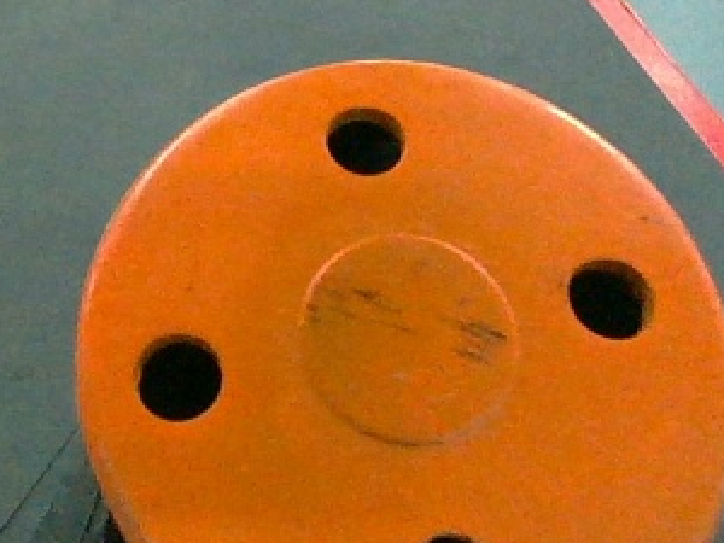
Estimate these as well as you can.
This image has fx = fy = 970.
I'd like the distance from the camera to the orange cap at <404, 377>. 6.8 cm
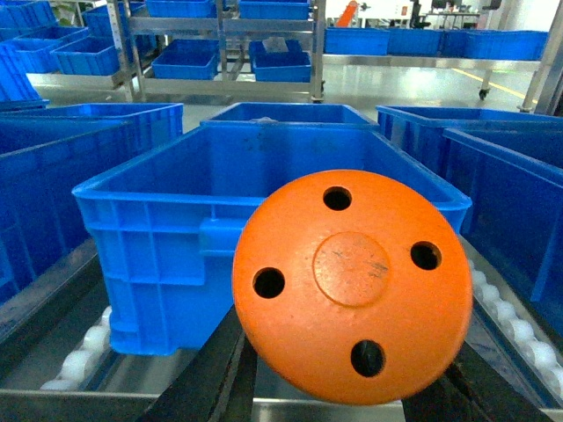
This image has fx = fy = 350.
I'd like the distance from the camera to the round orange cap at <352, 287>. 6.3 cm
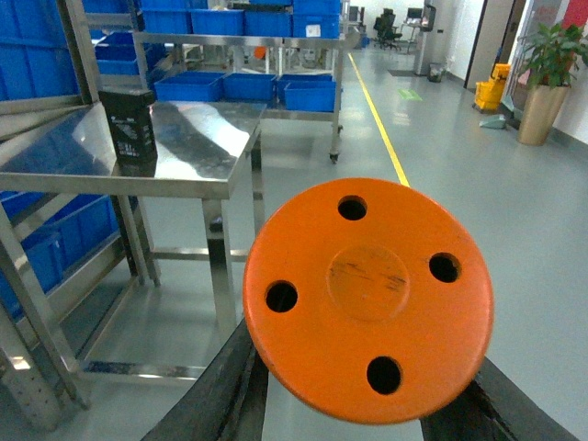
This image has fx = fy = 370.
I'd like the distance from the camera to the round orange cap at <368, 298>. 6.5 cm
